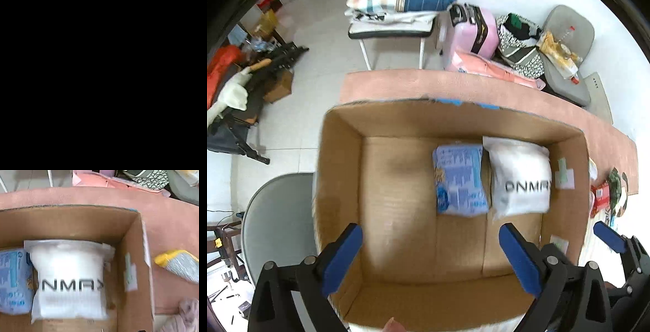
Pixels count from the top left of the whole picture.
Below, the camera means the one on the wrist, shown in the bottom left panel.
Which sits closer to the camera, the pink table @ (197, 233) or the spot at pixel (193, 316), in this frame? spot at pixel (193, 316)
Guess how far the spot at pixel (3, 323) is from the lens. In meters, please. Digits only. 0.211
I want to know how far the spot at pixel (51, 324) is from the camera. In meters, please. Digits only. 0.222
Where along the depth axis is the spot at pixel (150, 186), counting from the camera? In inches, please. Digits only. 31.7
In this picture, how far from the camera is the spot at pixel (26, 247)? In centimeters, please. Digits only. 21.4
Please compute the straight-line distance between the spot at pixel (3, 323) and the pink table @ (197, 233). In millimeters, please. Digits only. 429
